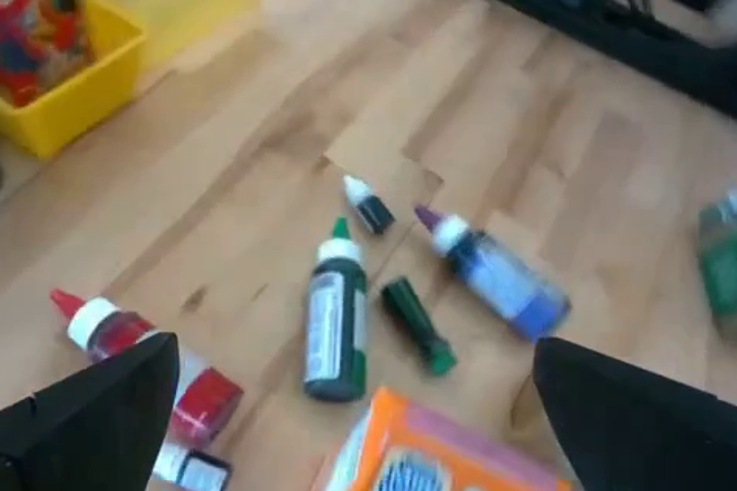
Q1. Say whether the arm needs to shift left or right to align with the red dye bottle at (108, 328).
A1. left

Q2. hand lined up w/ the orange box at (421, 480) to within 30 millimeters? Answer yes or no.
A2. no

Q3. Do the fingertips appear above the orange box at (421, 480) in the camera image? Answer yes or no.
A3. yes

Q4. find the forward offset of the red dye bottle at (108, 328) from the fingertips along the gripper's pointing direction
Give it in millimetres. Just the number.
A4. 135

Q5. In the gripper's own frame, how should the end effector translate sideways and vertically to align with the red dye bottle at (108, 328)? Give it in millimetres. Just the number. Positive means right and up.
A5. -117, -62

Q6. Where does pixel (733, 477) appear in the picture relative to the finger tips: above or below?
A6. below

